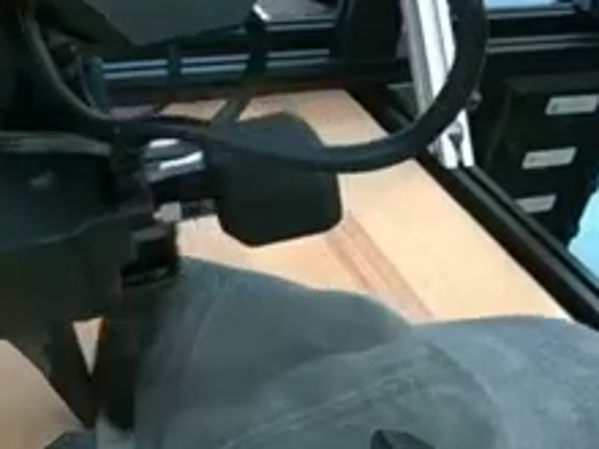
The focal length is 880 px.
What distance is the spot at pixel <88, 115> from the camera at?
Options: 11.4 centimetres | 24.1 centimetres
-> 24.1 centimetres
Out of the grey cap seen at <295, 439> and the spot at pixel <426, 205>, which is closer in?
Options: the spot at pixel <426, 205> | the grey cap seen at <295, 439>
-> the grey cap seen at <295, 439>
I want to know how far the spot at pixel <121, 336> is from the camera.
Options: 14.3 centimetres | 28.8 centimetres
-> 28.8 centimetres
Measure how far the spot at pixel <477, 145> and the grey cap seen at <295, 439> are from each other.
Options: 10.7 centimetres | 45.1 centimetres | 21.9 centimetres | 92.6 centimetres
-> 45.1 centimetres
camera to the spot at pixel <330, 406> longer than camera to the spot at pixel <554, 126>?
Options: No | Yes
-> No
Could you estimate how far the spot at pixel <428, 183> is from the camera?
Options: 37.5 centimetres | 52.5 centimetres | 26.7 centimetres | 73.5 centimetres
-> 52.5 centimetres
